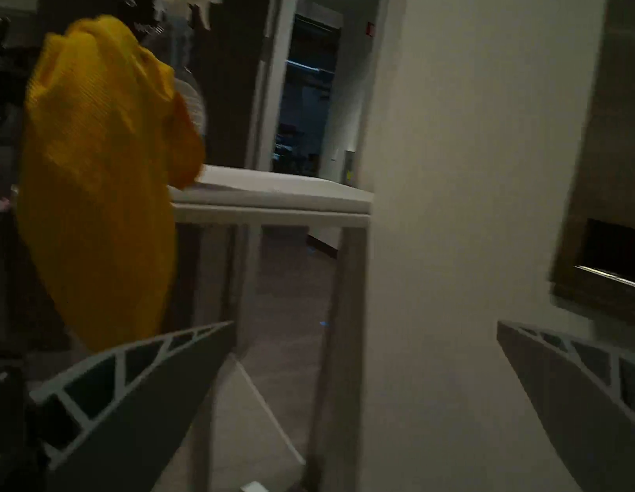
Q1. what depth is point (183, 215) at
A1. I'd estimate 16 inches.

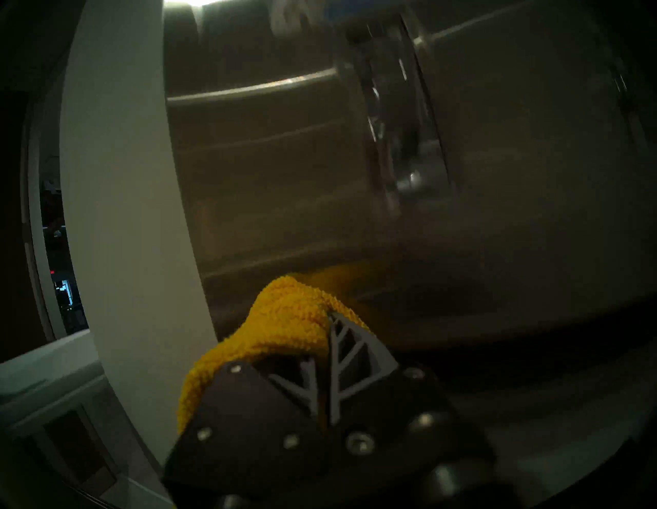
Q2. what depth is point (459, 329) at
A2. I'd estimate 4 inches.

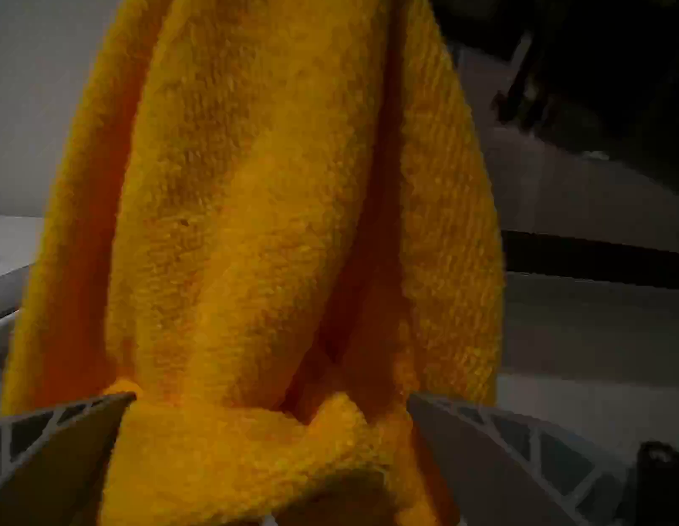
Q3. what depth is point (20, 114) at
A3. I'd estimate 24 inches.

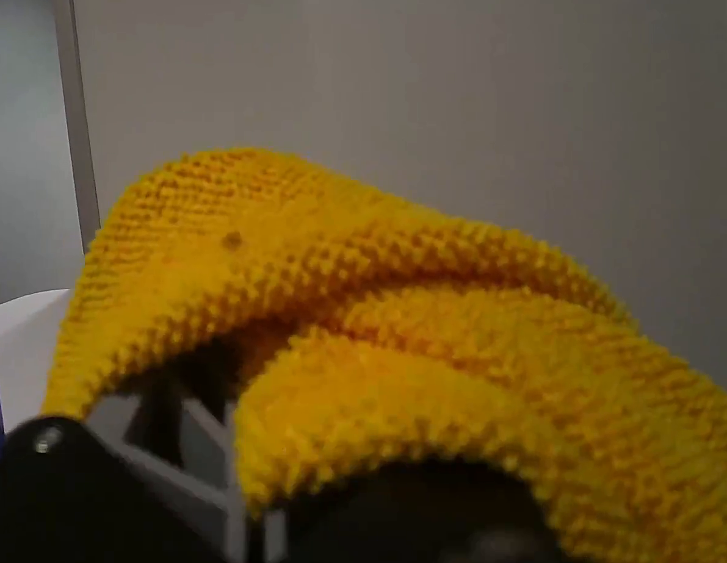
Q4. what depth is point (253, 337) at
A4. I'd estimate 4 inches.

